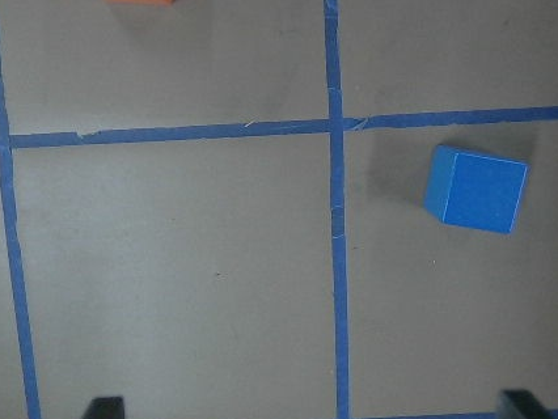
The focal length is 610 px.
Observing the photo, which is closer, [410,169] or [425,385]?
[410,169]

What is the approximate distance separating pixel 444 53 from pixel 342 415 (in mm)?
288

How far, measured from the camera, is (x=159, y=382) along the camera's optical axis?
0.48 m

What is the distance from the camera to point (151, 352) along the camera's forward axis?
474mm

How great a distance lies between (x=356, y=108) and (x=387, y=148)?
3.7 cm

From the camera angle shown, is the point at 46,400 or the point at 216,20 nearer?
the point at 216,20

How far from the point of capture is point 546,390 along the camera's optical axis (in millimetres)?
488

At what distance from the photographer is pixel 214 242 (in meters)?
0.46

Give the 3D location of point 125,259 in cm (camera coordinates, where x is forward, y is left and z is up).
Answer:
(45.8, 11.6, -3.8)

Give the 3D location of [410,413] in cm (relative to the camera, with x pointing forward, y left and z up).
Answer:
(48.9, -10.3, -16.0)

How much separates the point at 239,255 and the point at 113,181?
0.356 ft

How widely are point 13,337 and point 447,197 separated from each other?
1.112 feet

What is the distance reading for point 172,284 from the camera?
463 millimetres

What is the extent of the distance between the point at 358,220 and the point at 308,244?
0.04 m

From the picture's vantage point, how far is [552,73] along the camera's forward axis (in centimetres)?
43.8

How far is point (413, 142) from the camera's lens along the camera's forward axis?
44.6 centimetres

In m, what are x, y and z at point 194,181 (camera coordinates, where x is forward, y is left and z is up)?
(0.448, 0.062, 0.021)

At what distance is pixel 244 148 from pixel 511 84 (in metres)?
0.20

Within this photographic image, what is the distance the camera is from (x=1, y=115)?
434 mm

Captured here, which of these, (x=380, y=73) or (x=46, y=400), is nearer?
(x=380, y=73)

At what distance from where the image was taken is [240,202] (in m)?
0.45
